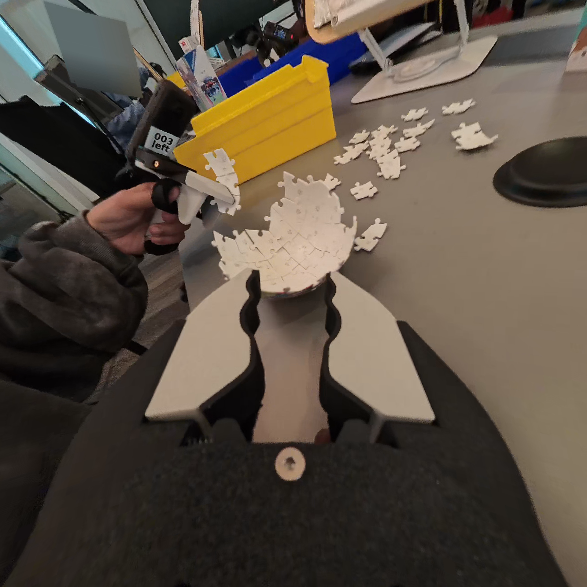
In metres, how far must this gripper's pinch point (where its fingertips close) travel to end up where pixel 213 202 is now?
0.20

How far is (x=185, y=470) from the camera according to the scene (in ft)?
0.16

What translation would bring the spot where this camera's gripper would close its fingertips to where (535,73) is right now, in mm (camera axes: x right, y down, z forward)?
(324, -283, 185)

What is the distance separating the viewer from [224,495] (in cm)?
4.5

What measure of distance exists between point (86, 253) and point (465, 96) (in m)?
0.57

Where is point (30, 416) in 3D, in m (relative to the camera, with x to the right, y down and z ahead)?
(-0.215, 0.101, 0.202)

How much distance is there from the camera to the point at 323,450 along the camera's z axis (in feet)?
0.17

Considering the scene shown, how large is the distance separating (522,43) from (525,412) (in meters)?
0.59

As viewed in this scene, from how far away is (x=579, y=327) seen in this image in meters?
0.14

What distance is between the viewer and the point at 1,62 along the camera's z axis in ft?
10.54

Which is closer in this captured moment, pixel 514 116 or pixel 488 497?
pixel 488 497

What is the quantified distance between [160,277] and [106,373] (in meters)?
0.72

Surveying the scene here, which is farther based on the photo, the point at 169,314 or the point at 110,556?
the point at 169,314

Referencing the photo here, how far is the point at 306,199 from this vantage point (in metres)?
0.22

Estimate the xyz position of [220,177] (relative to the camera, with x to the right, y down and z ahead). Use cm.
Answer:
(-8.4, -13.4, 28.5)

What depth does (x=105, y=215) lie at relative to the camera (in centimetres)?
29.5

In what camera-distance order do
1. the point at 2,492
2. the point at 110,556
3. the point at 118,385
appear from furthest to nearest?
the point at 2,492
the point at 118,385
the point at 110,556

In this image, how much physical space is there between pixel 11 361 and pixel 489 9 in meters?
3.37

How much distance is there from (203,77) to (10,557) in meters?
1.12

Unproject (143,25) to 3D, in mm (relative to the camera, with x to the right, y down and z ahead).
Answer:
(-2102, -3744, 3445)

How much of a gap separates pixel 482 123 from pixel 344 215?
0.21 m

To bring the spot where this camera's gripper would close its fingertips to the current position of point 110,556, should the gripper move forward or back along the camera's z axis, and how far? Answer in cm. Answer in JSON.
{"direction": "back", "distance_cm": 10.5}

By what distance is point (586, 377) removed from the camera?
0.13 metres

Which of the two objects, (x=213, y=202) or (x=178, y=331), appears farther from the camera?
(x=213, y=202)

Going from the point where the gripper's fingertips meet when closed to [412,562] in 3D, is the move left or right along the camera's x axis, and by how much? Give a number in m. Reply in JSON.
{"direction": "right", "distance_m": 0.019}

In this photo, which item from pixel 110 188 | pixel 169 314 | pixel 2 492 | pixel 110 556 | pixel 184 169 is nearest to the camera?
pixel 110 556

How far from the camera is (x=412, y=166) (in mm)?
305
